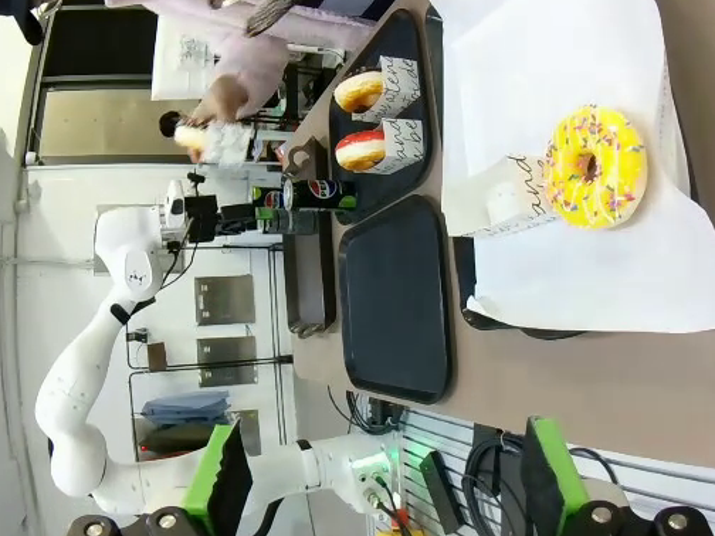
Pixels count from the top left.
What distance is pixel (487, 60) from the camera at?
47.1 cm
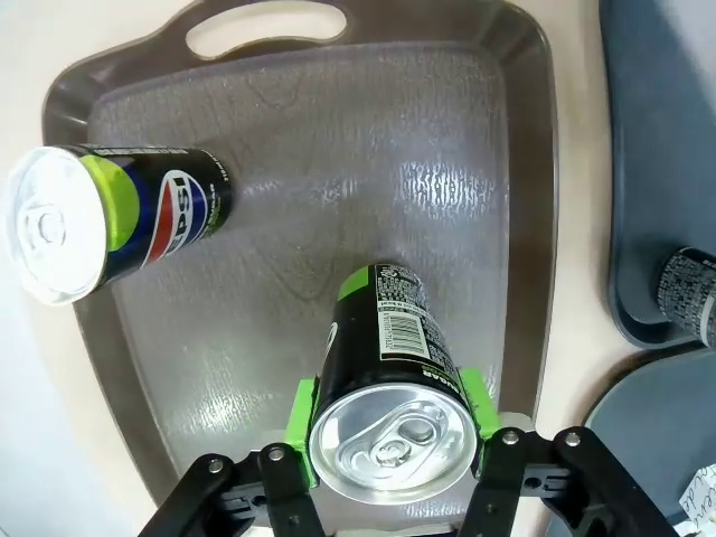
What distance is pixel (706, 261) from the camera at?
18.7 cm
